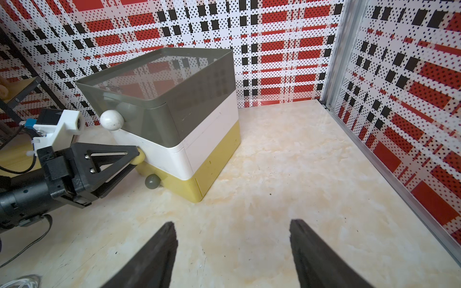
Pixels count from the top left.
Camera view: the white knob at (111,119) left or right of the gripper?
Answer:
left
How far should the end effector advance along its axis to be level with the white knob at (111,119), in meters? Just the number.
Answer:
0.157
